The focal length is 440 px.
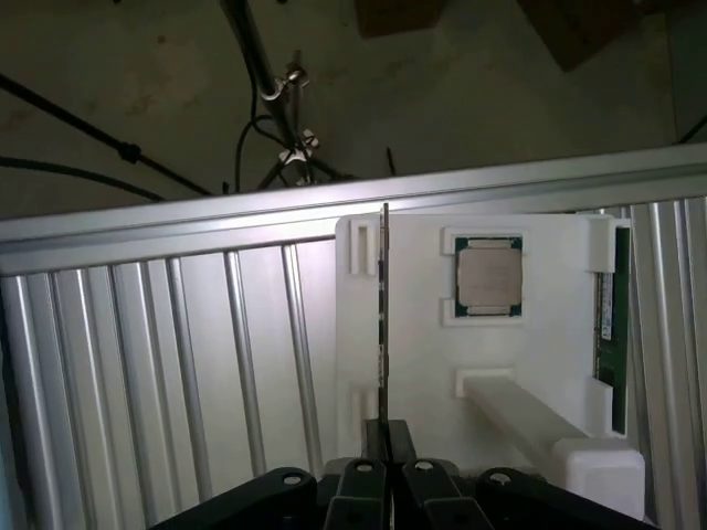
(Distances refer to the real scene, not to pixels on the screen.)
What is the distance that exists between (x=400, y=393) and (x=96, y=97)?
1191 mm

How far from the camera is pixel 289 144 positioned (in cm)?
68.5

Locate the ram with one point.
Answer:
[383,308]

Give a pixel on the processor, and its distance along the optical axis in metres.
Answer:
[487,276], 0.284 metres

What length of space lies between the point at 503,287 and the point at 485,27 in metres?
1.124

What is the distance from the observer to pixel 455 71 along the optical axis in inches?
45.18

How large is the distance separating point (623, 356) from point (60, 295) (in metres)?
0.376

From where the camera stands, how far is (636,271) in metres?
0.311

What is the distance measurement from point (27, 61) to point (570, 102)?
142.4 cm

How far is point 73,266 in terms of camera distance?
0.291m

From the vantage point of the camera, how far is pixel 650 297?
0.312 m

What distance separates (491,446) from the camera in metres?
0.299

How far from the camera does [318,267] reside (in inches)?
11.83

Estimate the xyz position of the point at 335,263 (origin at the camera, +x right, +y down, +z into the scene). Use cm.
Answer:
(-1.2, -0.5, 29.0)

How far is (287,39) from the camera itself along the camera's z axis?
1.130m

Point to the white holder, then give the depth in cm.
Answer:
(420, 352), 29.5 cm

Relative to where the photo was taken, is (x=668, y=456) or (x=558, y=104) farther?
(x=558, y=104)

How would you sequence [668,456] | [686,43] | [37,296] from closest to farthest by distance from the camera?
[37,296] < [668,456] < [686,43]

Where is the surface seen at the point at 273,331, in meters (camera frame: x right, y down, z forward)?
(-0.055, 0.043, 0.301)

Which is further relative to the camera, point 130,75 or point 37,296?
point 130,75
